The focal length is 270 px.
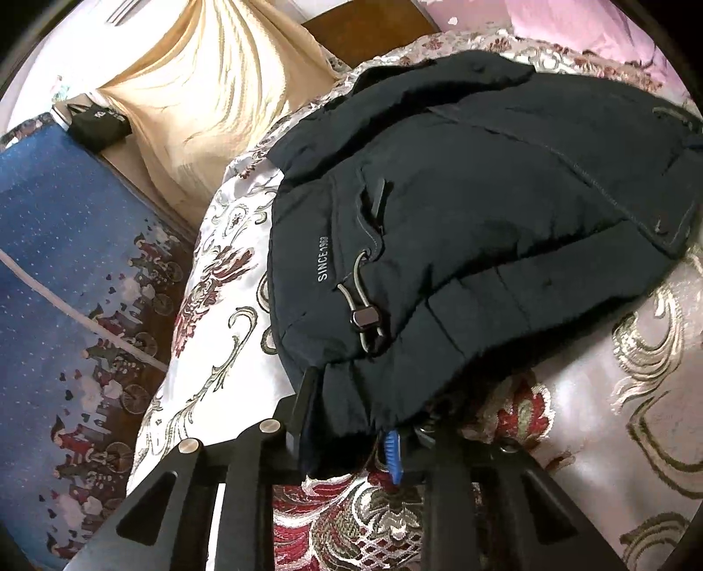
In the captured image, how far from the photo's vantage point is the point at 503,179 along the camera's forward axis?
129 mm

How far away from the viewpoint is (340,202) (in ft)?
0.74

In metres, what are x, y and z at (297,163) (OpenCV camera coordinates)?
(-0.074, -0.209, 0.355)

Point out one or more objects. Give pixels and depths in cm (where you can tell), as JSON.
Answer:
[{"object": "drawstring toggle", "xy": [365, 319], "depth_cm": 10.7}, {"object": "blue patterned rug", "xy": [66, 272]}, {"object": "black padded jacket", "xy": [462, 211], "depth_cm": 13.2}, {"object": "cream curtain", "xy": [211, 88]}]

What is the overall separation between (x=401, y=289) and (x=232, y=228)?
0.39 meters

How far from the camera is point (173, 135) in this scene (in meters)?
0.95

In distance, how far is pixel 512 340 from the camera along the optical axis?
8.9 centimetres

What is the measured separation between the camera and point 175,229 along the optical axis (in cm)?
107.5

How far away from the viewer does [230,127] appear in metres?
0.97

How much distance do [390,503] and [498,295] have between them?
0.324ft

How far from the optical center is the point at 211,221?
1.607 ft

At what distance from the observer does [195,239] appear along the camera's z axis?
1201mm

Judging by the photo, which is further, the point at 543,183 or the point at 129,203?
the point at 129,203

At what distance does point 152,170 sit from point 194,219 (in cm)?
38.1

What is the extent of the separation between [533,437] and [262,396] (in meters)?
0.15

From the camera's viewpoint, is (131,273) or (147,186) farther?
(147,186)

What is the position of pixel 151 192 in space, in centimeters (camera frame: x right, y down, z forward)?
(-102.2, -59.1, 104.6)

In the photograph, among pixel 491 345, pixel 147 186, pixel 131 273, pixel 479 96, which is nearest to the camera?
pixel 491 345
